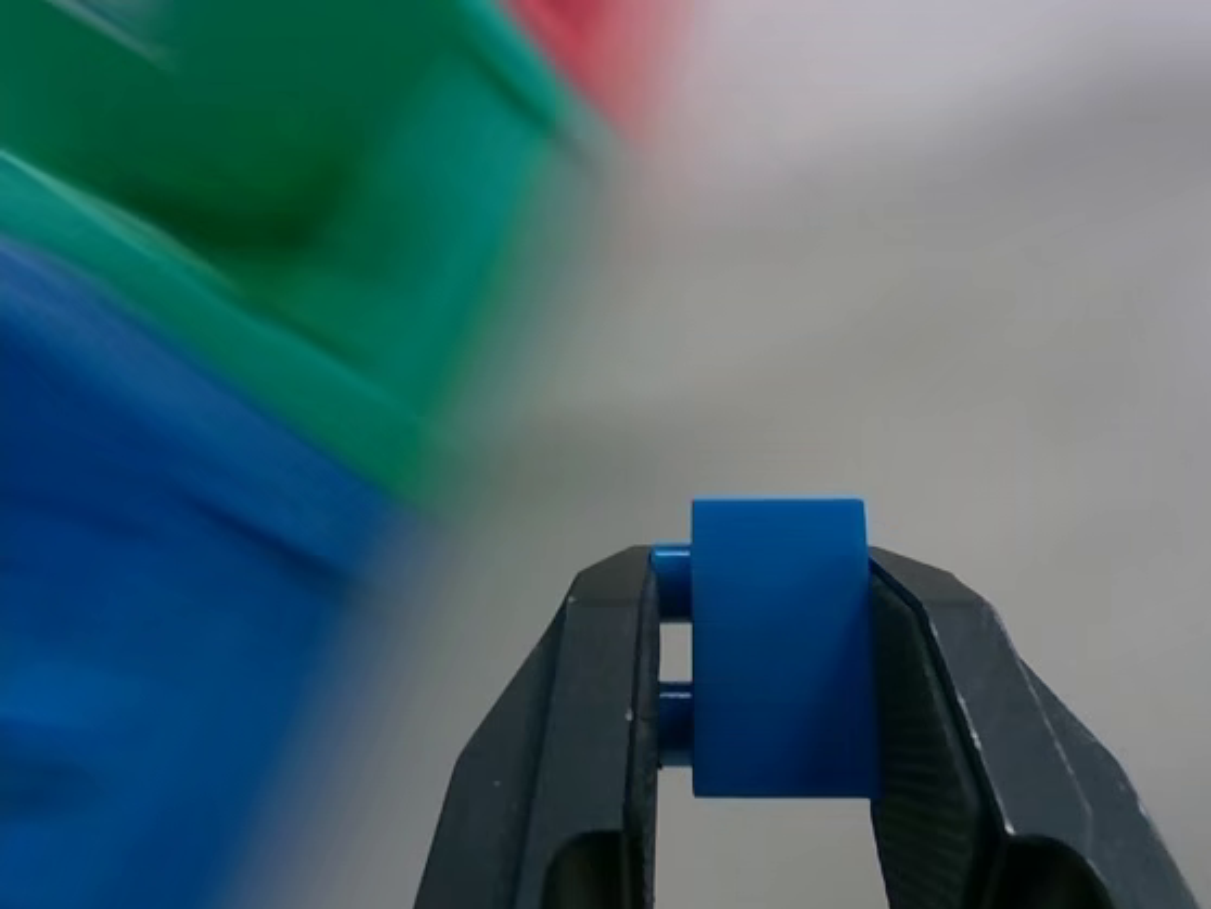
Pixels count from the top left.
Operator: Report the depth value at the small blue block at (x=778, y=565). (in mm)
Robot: Roughly 88 mm.
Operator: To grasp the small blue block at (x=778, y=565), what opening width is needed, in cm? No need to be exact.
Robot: Roughly 2 cm.
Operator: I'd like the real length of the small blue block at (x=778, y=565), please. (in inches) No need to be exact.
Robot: Roughly 1 in.
